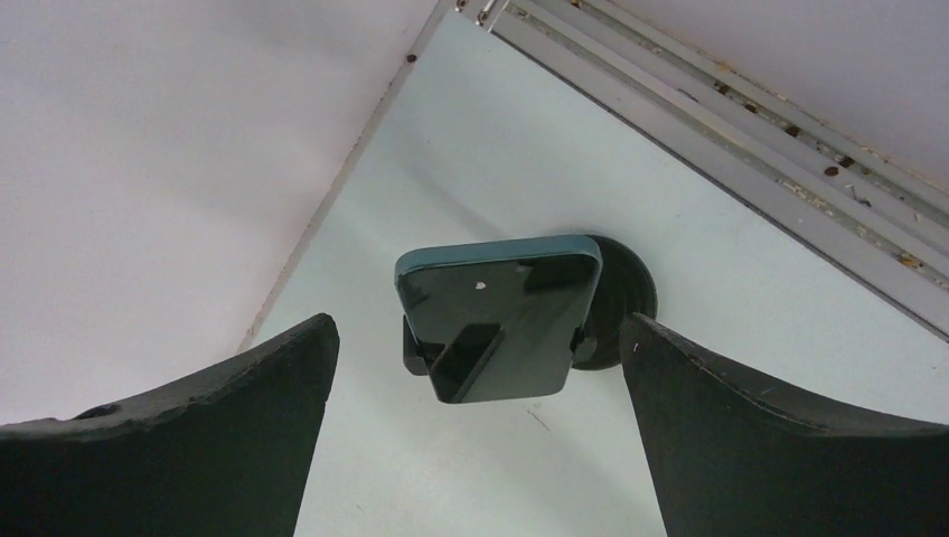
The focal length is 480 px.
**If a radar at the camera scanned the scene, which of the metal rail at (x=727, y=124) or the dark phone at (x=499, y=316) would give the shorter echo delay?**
the dark phone

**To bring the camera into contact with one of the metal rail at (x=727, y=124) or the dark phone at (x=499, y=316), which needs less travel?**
the dark phone

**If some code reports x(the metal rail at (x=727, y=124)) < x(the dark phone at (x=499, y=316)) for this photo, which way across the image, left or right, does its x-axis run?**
left

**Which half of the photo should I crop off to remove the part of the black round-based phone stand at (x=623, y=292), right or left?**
right

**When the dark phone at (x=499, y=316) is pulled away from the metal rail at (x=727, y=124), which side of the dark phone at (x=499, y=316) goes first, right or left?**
left

